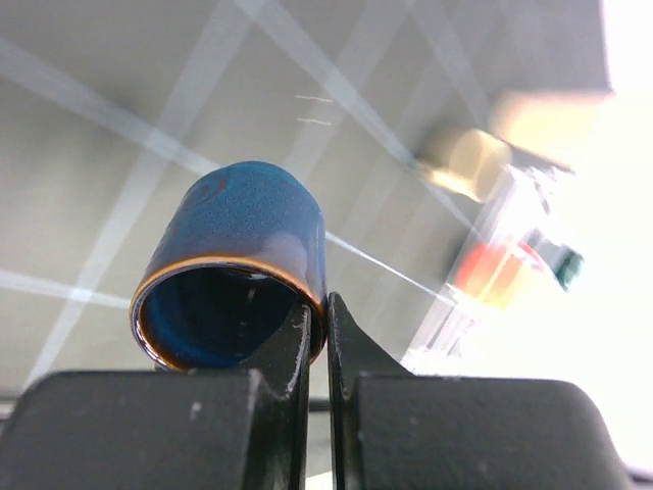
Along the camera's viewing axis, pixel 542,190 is 710 mm out.
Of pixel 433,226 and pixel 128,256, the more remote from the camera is pixel 433,226.
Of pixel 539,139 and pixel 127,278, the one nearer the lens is pixel 127,278.
